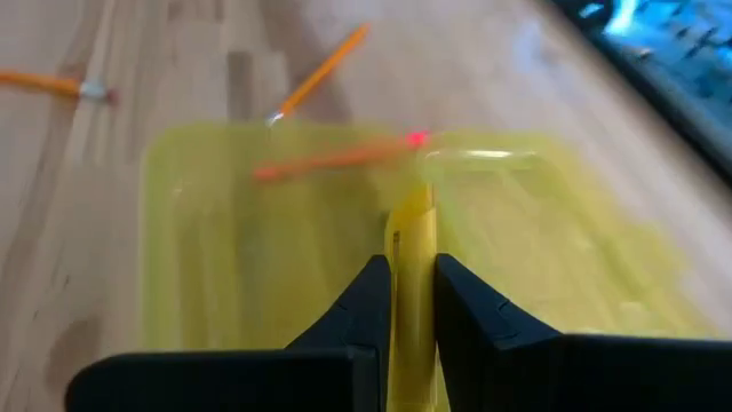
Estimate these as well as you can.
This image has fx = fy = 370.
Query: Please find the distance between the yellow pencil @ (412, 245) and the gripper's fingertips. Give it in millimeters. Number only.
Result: 13
